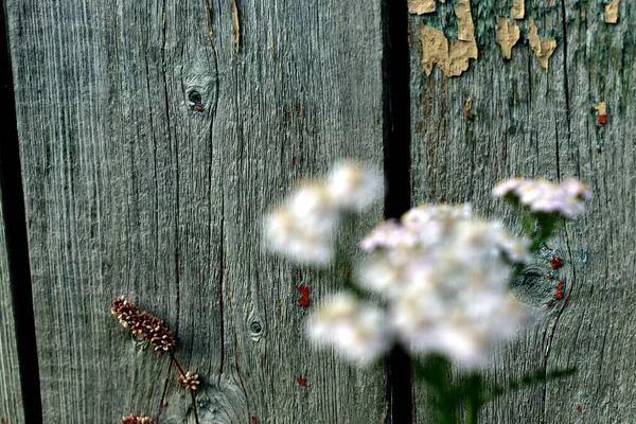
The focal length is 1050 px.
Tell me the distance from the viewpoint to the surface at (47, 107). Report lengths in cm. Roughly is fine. 38
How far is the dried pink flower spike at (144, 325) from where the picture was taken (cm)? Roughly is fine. 38
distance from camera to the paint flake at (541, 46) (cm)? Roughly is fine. 34
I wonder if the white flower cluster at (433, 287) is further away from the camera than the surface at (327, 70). No.
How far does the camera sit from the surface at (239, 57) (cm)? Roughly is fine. 36
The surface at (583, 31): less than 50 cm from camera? Yes.
